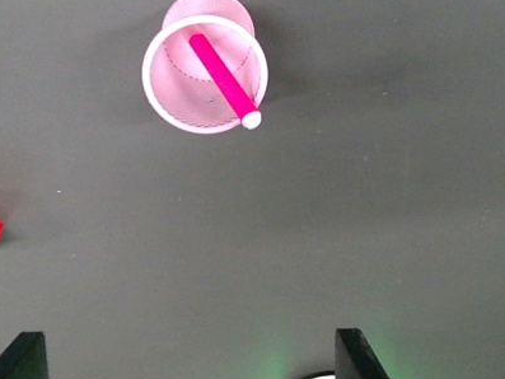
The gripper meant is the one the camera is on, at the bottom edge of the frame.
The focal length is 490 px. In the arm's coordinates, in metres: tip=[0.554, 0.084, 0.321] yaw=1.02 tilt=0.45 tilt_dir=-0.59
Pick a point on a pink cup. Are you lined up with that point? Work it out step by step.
Pink cup: at (185, 94)
Going straight down, the gripper lands at: (216, 59)
Error right in the picture ≈ -0.026 m
Error up in the picture ≈ -0.013 m
Picture right, in the arm's axes = (cos(yaw), sin(yaw)) = (cos(1.02), sin(1.02)) = (0.523, 0.852)
Picture up, in the arm's axes = (-sin(yaw), cos(yaw)) = (-0.852, 0.523)
Move = error right × picture right + error up × picture up = -0.026 × (0.523, 0.852) + (-0.013) × (-0.852, 0.523) = (-0.003, -0.029) m
Goal = tip + move = (0.554, 0.084) + (-0.003, -0.029) = (0.551, 0.055) m
Length of the move = √((-0.003)² + (-0.029)²) = 0.029 m
Lined up (within 0.02 m)? 0.029 ≥ 0.02, so no
